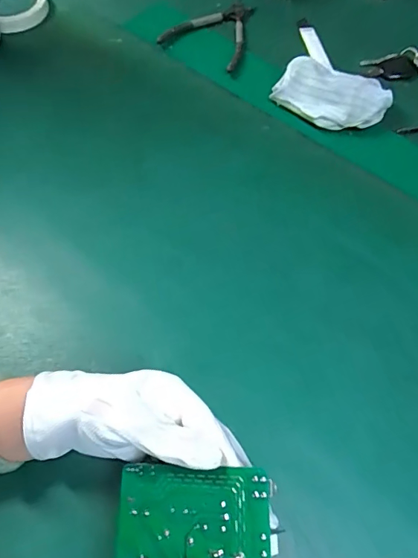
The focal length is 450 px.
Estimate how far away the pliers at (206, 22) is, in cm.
58.6
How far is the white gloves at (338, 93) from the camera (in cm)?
52.3
